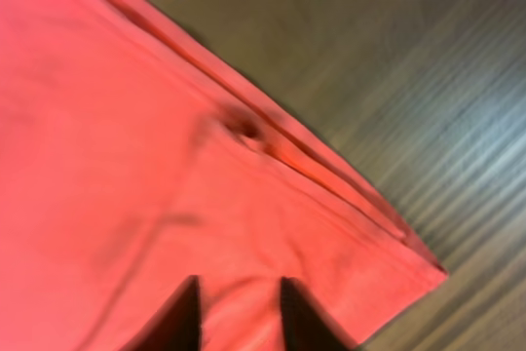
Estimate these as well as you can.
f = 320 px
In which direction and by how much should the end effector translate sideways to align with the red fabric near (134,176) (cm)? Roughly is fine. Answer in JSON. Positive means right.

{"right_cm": -7}

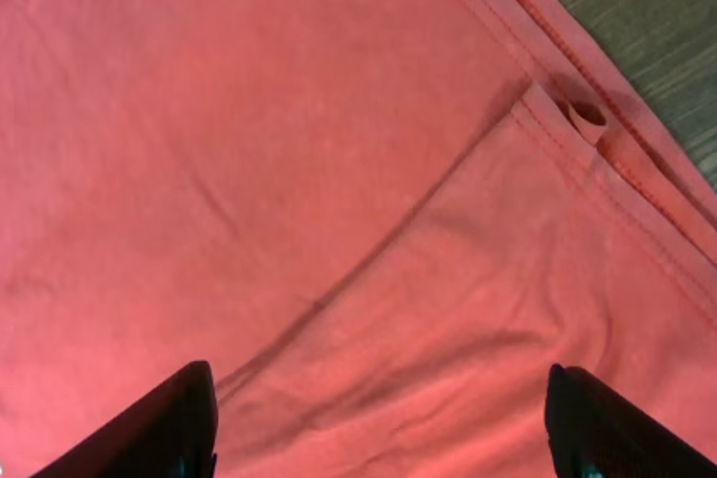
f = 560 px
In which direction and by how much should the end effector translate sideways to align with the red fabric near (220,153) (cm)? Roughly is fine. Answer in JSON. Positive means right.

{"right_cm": -8}

